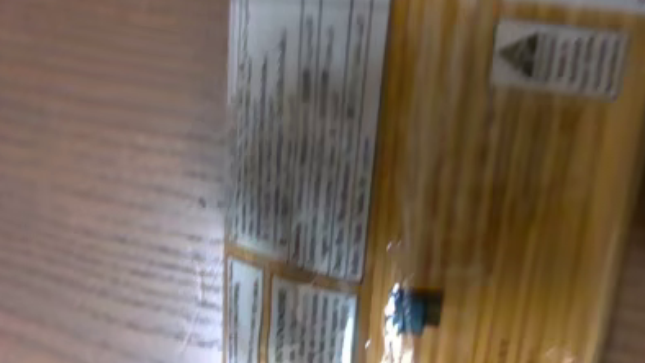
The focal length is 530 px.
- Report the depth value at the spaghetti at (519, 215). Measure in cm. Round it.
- The spaghetti at (519, 215) sits about 9 cm away.
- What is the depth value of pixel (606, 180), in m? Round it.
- About 0.09 m.
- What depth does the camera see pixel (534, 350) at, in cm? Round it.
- Pixel (534, 350) sits about 10 cm away.
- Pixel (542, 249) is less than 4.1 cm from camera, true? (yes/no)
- No.
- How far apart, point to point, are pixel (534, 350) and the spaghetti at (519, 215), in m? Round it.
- Close to 0.03 m.
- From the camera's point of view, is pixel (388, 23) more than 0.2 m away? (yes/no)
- No.
